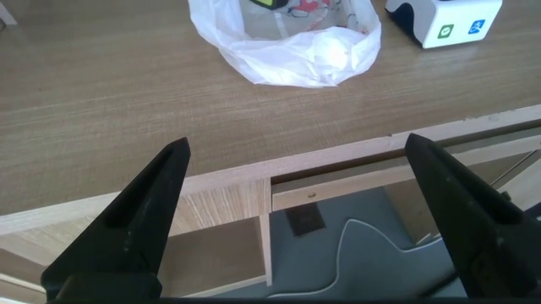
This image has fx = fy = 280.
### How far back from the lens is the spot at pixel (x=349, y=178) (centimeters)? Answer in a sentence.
It's about 35.1cm away.

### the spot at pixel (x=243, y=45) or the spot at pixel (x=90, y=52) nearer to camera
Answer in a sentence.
It looks like the spot at pixel (x=243, y=45) is nearer.

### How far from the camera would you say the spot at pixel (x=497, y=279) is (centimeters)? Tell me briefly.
Roughly 7.3cm.

